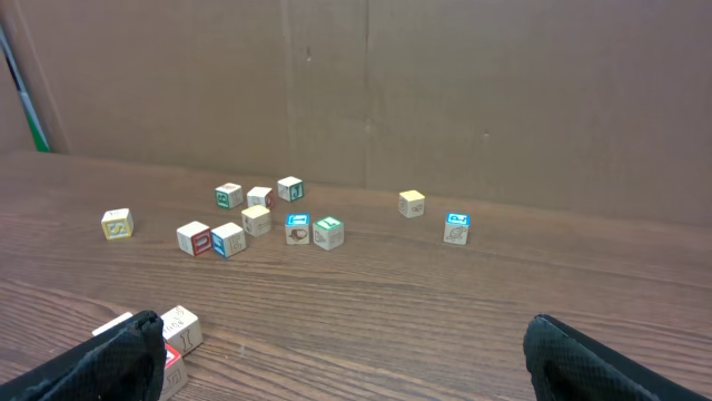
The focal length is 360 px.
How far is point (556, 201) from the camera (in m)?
0.559
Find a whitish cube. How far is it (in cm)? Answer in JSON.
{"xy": [256, 215], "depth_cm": 49.3}
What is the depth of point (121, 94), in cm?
75.3
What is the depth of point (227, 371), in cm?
30.1
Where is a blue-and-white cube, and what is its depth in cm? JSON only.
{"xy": [456, 221], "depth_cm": 46.9}
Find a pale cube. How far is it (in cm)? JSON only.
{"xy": [117, 222], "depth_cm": 48.7}
